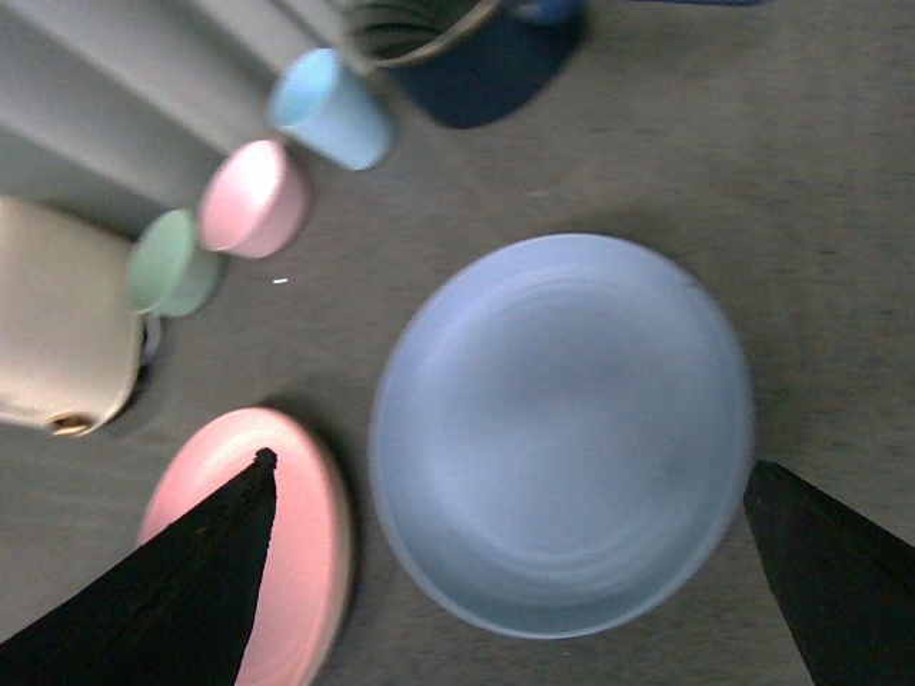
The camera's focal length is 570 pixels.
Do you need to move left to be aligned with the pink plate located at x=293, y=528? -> Yes.
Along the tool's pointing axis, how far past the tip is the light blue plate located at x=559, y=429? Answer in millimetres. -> 184 millimetres.
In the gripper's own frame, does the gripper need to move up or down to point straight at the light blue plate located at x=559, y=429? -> Down.
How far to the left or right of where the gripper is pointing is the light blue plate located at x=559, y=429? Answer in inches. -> Right by 2.0 inches.
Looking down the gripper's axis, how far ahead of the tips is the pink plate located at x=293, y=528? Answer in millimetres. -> 212 millimetres.
